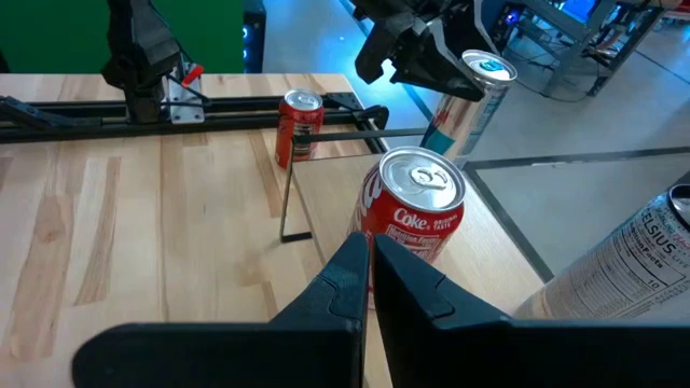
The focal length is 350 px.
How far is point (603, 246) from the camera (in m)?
0.214
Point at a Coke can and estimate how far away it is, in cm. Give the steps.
Location: (415, 210)
Opposite edges: (364, 178), (461, 219)
Apparent span = √((461 - 364)² + (219 - 178)²) = 105 px
Actual span ≈ 6.4 cm
Distance from the camera = focal length × actual span / apparent span = 350 × 6.4 / 105 = 21.3 cm
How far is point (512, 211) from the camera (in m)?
1.862
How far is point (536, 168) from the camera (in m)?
2.179
